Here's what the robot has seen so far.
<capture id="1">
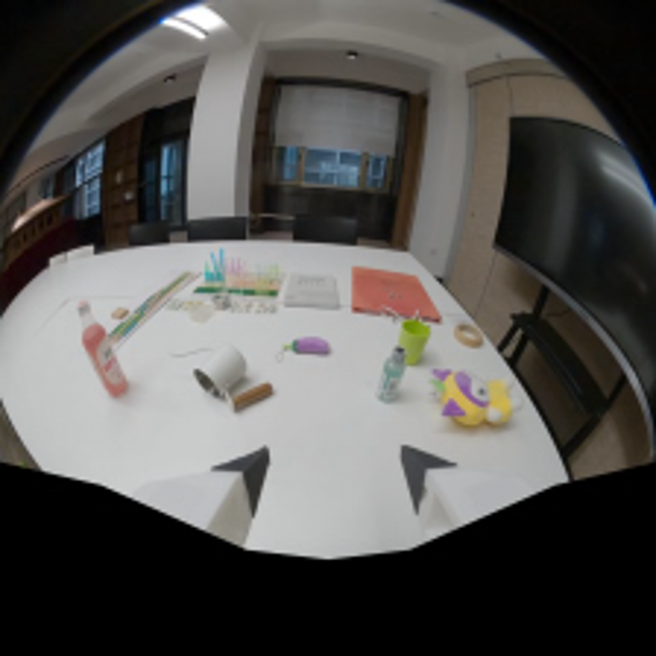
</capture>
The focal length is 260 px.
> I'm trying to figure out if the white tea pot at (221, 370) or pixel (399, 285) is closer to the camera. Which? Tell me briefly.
Should be the white tea pot at (221, 370).
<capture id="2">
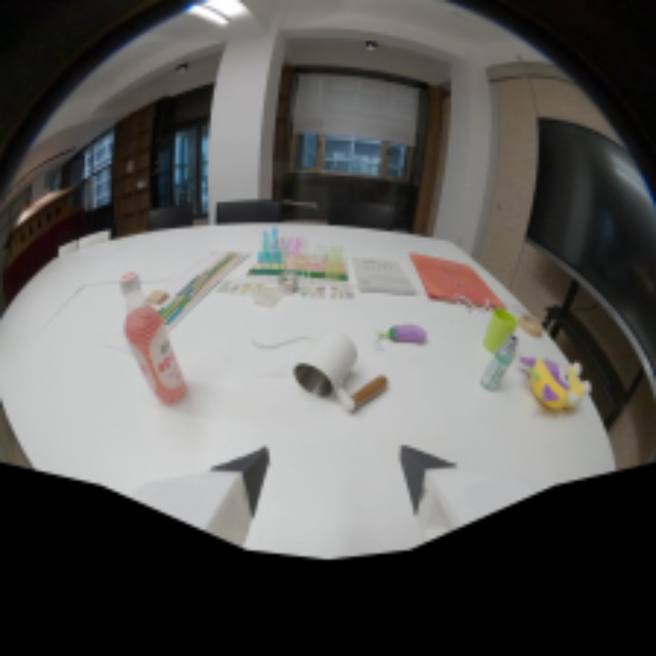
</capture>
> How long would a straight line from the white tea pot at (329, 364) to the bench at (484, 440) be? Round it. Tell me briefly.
Best guess: 11in.
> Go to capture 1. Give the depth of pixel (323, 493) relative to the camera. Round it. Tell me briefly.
Around 13in.
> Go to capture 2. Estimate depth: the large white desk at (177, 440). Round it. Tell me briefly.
12in or so.
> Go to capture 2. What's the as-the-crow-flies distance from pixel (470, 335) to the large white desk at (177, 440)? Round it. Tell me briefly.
I'd say 26in.
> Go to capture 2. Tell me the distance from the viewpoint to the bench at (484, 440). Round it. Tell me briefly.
That's 13in.
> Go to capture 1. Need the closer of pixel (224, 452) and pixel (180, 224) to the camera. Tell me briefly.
Pixel (224, 452) sits closer.
